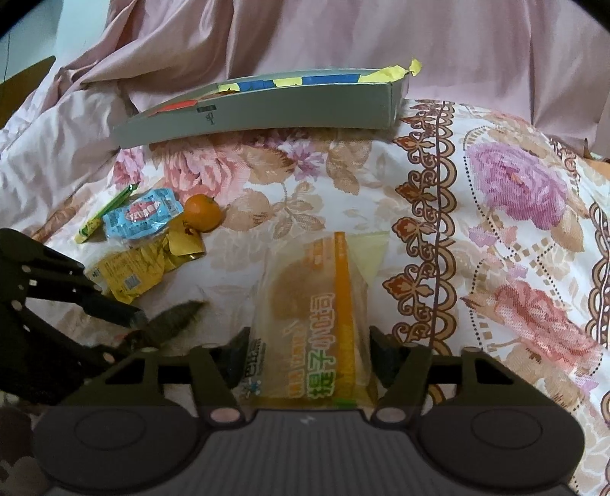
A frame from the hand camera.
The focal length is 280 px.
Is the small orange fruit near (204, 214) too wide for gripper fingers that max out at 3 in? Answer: no
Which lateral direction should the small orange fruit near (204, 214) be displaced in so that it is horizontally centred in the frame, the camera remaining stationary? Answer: right
